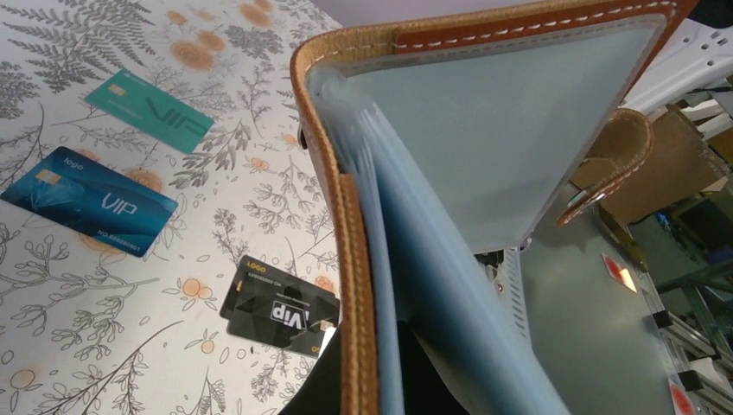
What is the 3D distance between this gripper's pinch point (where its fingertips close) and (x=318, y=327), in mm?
215

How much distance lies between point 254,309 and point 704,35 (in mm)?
508

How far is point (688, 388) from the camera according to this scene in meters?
0.601

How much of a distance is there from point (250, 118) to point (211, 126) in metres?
0.045

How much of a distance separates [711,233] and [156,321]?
6.029 meters

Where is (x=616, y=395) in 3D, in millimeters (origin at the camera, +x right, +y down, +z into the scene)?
(326, 247, 484)

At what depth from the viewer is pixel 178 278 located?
0.257 m

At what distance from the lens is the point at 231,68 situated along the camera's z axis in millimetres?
405

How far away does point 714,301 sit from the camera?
117.30 inches

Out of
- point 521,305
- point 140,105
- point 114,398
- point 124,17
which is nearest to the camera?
point 114,398

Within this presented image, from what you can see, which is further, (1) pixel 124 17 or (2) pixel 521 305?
(2) pixel 521 305

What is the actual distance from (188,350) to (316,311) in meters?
0.100

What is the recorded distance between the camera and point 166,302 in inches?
9.61

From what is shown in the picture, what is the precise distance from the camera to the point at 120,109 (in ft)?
0.986

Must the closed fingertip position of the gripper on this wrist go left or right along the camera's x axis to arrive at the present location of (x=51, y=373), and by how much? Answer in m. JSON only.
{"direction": "left", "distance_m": 0.168}

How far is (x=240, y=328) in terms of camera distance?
0.860 ft

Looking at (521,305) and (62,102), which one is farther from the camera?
(521,305)

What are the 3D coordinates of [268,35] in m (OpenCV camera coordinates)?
(-0.129, -0.221, 0.480)

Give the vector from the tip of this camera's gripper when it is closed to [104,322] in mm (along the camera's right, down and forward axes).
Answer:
(-158, 34, 124)

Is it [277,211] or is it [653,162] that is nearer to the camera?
[277,211]

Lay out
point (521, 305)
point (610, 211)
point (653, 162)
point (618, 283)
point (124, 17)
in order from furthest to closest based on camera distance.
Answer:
point (610, 211), point (653, 162), point (618, 283), point (521, 305), point (124, 17)

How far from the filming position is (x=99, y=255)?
23.6 centimetres

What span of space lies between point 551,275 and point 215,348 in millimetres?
492

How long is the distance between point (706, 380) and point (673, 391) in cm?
7.4

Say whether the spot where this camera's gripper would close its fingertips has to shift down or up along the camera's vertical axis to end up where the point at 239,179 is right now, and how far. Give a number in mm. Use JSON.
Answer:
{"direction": "up", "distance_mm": 58}

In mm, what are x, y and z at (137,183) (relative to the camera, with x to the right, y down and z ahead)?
(-171, -17, 276)

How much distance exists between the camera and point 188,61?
0.373m
